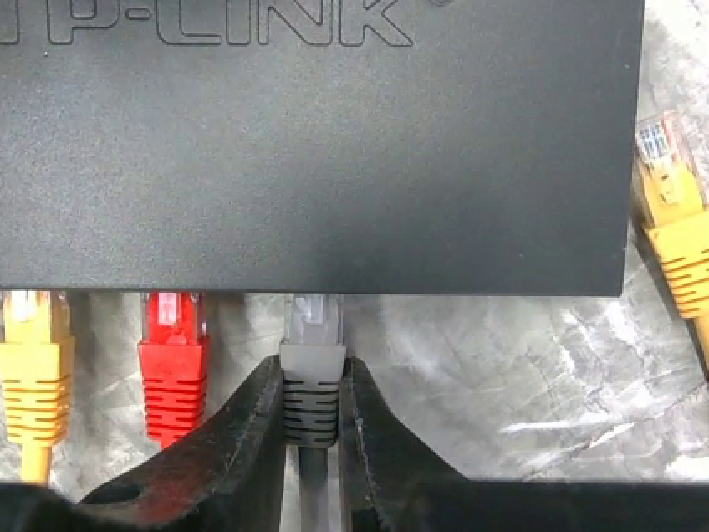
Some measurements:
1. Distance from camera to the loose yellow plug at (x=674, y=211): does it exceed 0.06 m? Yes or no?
yes
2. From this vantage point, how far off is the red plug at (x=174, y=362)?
about 0.134 m
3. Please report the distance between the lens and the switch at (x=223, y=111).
about 0.118 m
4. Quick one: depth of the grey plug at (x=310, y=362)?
about 0.137 m
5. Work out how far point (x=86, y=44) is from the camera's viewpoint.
about 0.116 m
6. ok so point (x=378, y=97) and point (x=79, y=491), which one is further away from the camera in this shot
point (x=79, y=491)
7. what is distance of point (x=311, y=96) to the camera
about 0.118 m
